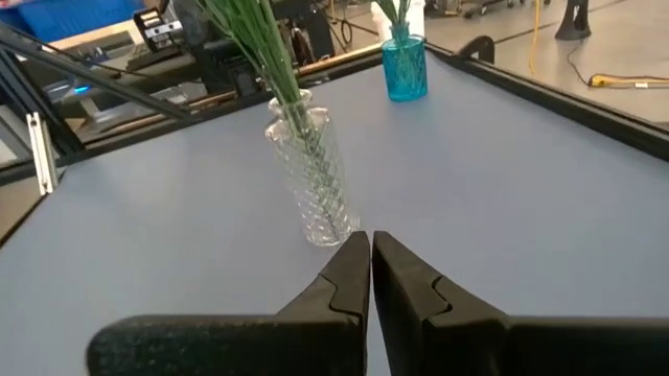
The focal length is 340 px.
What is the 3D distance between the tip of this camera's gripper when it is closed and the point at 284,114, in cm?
15.6

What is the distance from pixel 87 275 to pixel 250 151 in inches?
10.02

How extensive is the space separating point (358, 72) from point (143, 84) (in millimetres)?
621

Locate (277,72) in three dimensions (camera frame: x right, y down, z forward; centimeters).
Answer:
(-4.3, -7.9, 22.7)

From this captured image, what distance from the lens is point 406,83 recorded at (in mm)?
514

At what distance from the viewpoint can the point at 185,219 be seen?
406 mm

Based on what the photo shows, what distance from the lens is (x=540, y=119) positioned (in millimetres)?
409

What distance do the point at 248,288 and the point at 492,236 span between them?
8.54 inches

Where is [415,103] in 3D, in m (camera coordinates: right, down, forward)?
(0.116, -0.132, 0.519)

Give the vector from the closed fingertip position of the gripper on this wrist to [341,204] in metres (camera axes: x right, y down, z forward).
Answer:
(-0.010, -0.006, 0.172)

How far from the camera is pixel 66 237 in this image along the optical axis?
435 mm

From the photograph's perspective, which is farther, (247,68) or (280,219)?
(247,68)

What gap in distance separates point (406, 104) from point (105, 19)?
2.21 m

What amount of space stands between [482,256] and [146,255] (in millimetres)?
342

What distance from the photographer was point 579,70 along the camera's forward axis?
7.955 feet

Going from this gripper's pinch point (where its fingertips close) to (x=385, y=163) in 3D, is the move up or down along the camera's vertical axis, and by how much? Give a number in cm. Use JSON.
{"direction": "up", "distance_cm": 5.0}

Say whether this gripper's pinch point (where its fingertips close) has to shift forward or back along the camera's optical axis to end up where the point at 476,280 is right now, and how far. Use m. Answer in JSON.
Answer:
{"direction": "forward", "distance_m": 0.146}

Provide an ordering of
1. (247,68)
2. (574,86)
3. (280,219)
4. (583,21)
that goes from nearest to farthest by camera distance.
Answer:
(280,219), (247,68), (574,86), (583,21)

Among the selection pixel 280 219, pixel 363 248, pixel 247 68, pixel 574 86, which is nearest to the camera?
pixel 363 248

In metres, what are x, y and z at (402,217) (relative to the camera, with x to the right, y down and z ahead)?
(0.061, 0.028, 0.327)

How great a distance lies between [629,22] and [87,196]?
4.00 metres

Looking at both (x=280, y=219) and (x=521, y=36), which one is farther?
(x=521, y=36)

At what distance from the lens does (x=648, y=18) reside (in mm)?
2855

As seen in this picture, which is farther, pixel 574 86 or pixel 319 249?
pixel 574 86

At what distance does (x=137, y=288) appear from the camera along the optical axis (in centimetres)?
32.9

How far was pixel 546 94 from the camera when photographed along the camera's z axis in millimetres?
422

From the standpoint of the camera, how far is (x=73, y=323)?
0.31 m
